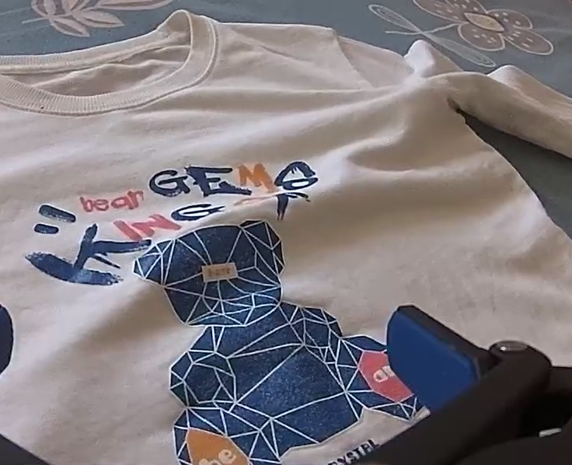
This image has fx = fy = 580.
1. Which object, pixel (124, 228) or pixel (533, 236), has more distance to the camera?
pixel (533, 236)
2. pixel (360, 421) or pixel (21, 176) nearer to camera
pixel (360, 421)
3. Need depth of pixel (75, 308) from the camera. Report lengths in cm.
21.6
